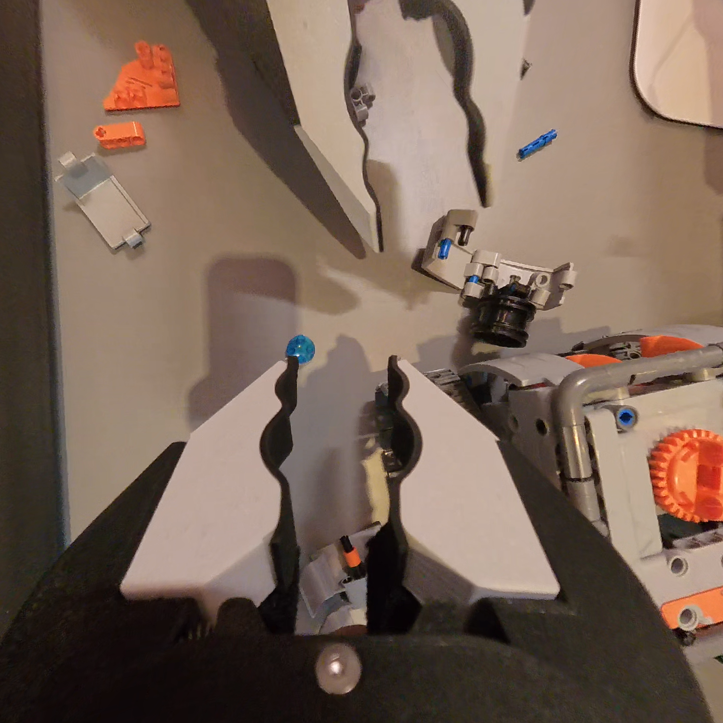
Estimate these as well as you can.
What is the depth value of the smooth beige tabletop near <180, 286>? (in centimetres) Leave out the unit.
21.5
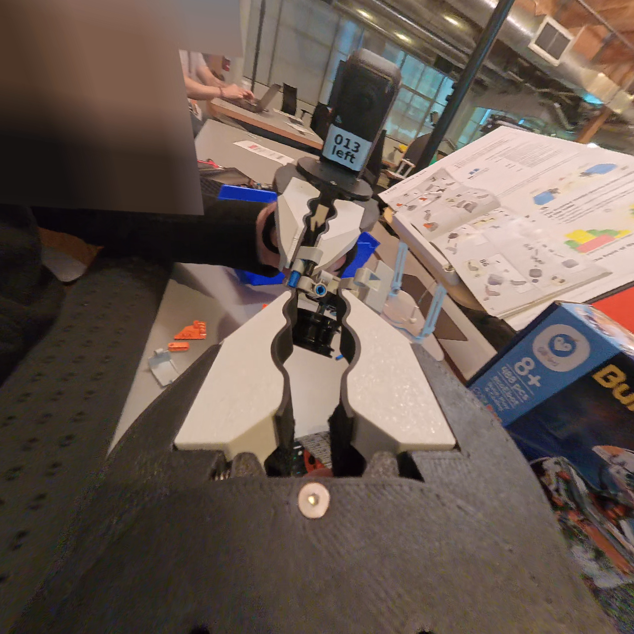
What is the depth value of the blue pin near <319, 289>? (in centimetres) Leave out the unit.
14.4
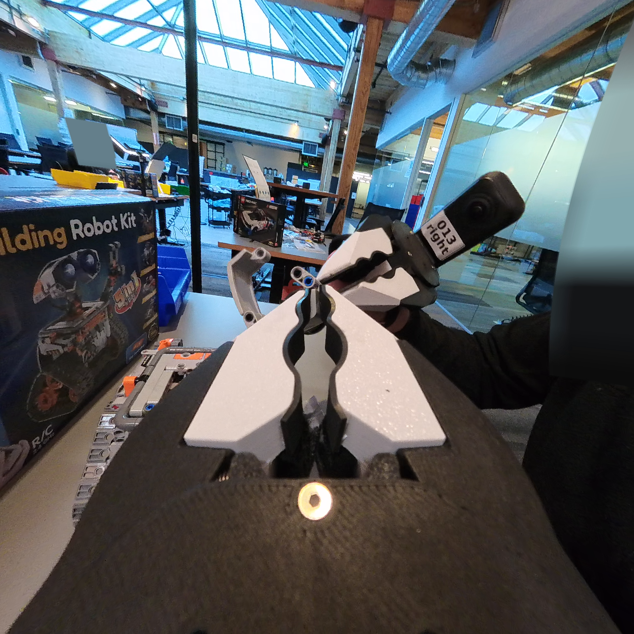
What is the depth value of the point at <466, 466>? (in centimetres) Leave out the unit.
5.8
